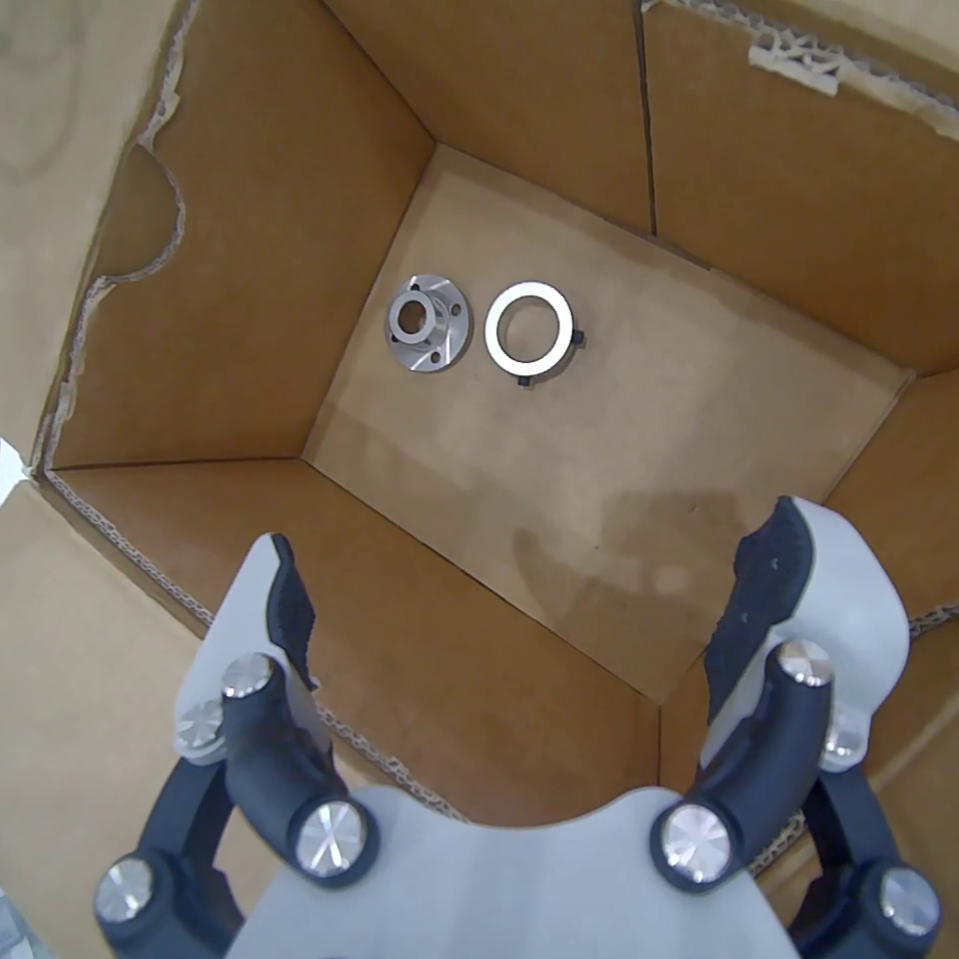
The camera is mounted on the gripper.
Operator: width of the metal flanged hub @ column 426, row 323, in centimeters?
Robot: 4.9
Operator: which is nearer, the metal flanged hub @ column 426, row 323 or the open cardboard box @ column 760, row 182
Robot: open cardboard box
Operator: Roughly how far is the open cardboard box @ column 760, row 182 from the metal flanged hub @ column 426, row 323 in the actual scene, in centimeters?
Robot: 18.1
